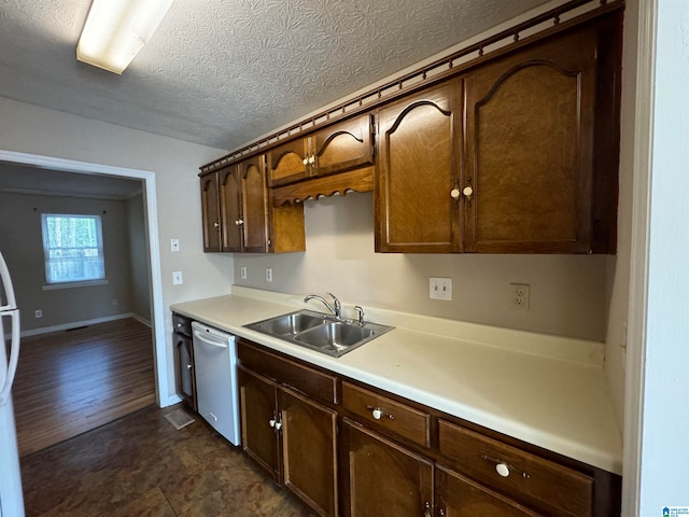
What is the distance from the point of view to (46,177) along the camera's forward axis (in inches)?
144

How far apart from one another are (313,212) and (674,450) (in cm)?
194

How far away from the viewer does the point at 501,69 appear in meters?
1.00

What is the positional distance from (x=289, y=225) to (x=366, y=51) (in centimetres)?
116

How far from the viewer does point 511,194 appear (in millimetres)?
1005

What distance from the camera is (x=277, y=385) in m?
1.51

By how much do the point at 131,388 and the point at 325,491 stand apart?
8.23 feet

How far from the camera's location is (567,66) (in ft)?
2.89

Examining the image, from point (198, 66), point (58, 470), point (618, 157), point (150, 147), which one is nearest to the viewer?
point (618, 157)

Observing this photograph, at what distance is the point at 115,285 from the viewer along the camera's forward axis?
5.41 metres

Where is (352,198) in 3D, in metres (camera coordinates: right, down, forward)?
(0.05, -0.39, 1.85)

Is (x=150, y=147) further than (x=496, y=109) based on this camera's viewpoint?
Yes

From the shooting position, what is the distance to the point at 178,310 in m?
2.36

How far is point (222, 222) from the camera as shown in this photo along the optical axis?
2439 millimetres

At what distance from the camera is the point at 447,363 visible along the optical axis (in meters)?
1.18

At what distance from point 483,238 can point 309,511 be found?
1.63 metres

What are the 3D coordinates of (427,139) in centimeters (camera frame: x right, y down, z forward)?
(34, -49, 118)

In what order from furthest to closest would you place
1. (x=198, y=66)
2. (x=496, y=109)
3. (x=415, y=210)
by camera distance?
(x=198, y=66) → (x=415, y=210) → (x=496, y=109)

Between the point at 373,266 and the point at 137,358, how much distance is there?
354cm

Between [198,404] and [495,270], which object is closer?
[495,270]

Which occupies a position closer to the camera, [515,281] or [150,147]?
[515,281]

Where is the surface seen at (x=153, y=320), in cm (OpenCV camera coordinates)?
(-164, 53, 244)

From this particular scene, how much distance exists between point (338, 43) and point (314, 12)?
8.2 inches
